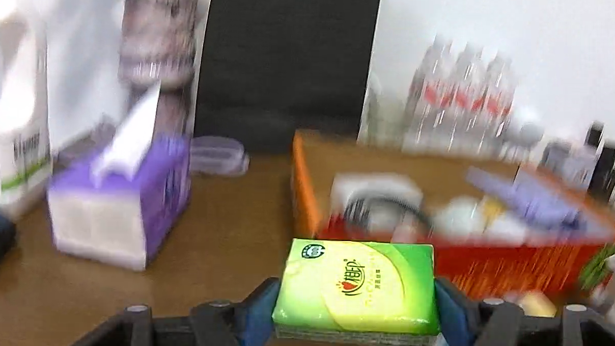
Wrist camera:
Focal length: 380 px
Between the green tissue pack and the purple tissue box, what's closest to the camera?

The green tissue pack

